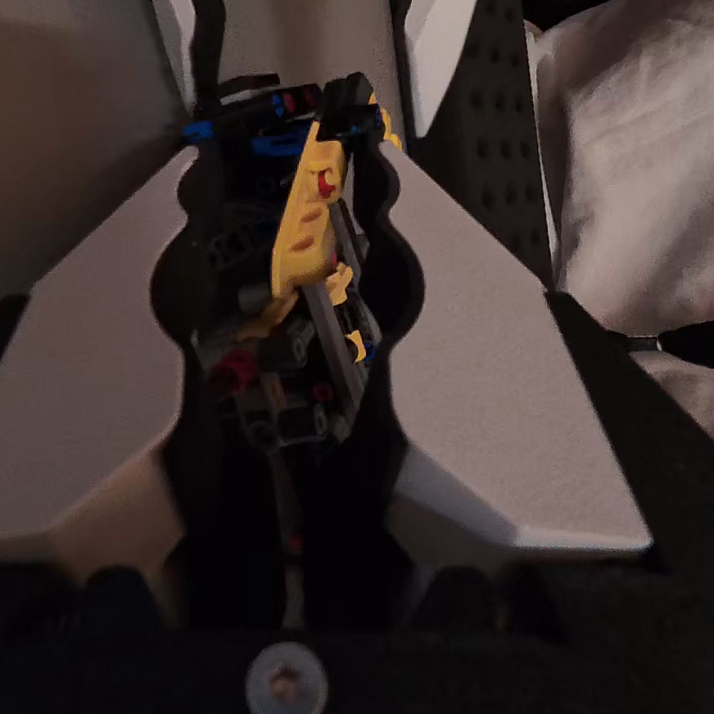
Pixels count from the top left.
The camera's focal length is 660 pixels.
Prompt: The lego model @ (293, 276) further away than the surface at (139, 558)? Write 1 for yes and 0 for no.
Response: 1

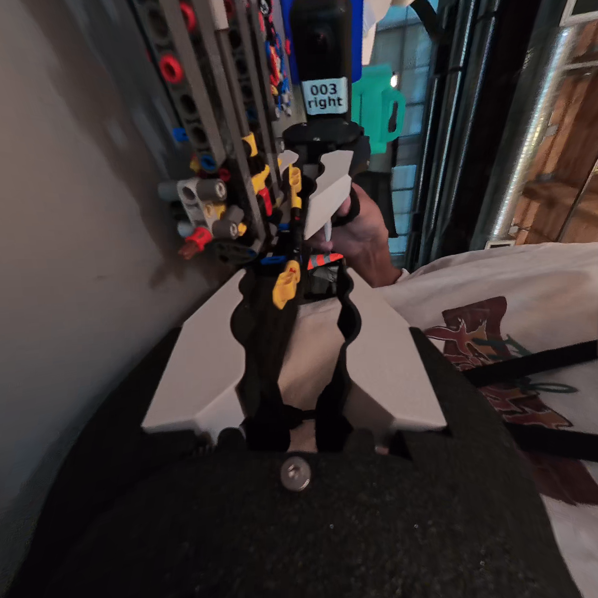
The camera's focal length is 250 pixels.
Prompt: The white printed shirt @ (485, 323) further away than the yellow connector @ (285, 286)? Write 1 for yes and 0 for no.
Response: 1

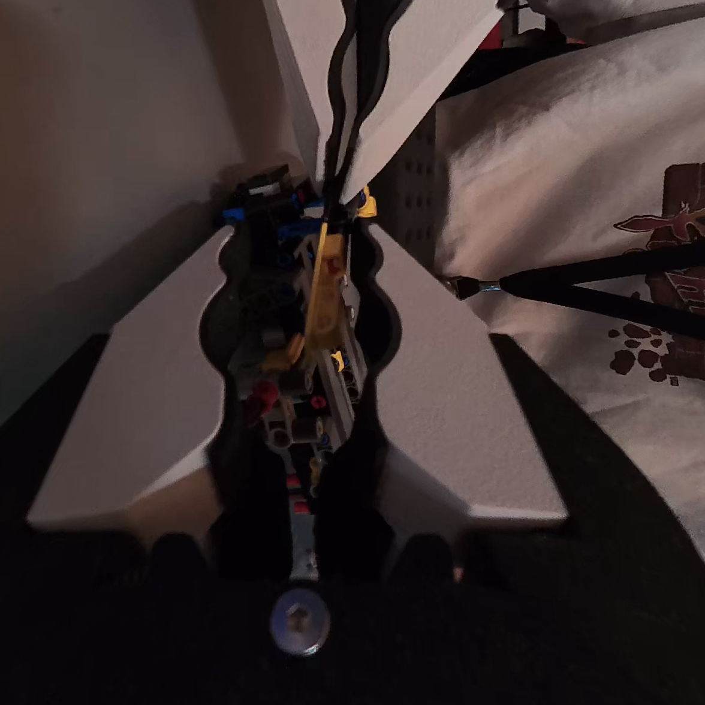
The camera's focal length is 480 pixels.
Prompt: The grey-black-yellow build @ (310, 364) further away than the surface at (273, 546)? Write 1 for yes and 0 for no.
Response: 0

